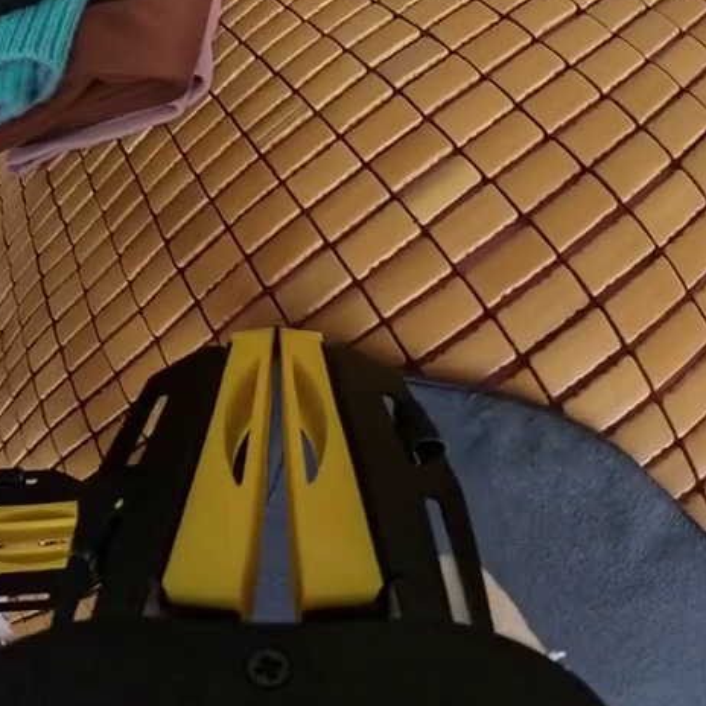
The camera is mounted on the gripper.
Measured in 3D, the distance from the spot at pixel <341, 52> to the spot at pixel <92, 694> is 27 cm.
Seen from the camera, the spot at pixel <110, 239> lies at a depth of 25 cm.
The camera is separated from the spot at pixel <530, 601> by 16 cm.
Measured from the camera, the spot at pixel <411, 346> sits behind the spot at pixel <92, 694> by 15 cm.
